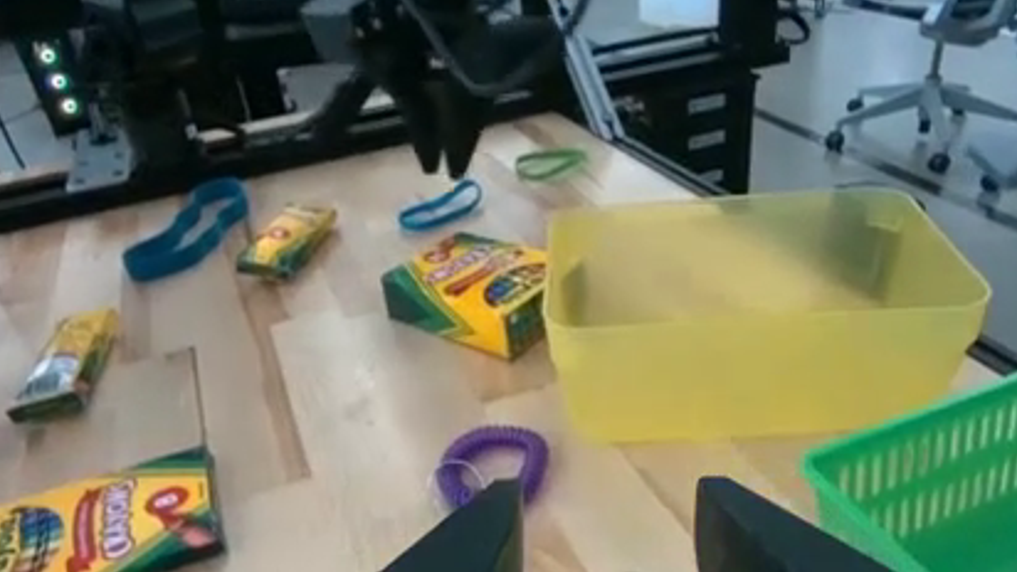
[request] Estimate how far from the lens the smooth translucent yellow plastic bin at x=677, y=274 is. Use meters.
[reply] ~0.45 meters
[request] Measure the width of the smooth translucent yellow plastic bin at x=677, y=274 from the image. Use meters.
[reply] ~0.18 meters
